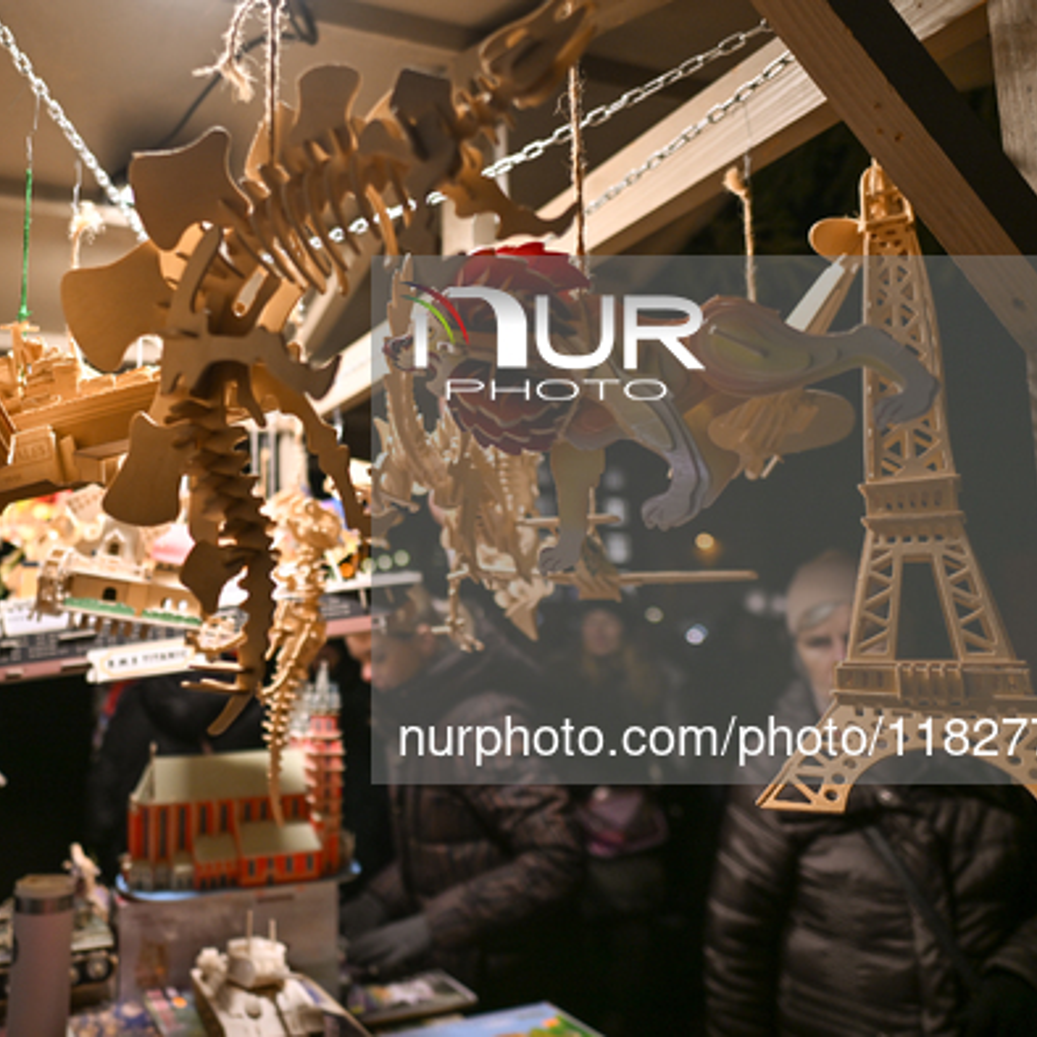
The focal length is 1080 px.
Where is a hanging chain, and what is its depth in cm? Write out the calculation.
Position in the image: (630, 98)
Opposite edges: (485, 175), (769, 27)
Apparent size = √((769 − 485)² + (175 − 27)²) = 320 px
Actual size ≈ 33.5 cm
Depth = focal length × actual size / apparent size = 1080 × 33.5 / 320 = 113.1 cm
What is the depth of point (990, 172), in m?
0.741
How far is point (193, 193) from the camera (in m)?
0.570
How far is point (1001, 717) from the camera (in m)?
0.718
